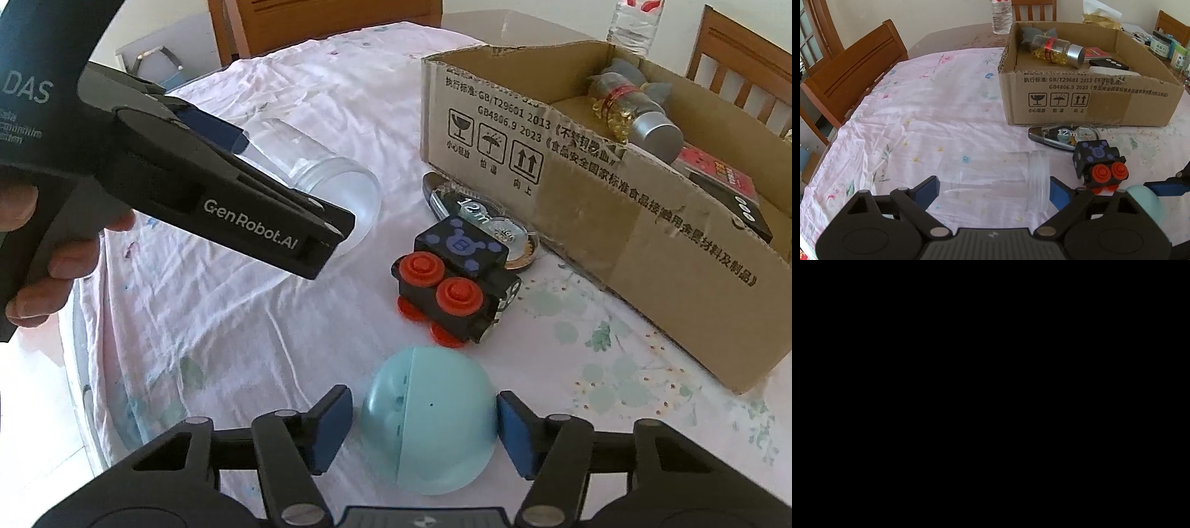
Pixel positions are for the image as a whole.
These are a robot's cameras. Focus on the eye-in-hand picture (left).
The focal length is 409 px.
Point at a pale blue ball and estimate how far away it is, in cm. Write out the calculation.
Location: (430, 420)
Edges: (358, 421), (496, 421)
Size in the image = 496 - 358 = 138 px
Real size ≈ 4.4 cm
Depth = focal length · real size / size in the image = 409 · 4.4 / 138 = 13.0 cm
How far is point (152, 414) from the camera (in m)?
0.151
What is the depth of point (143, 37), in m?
1.068
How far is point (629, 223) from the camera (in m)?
0.168
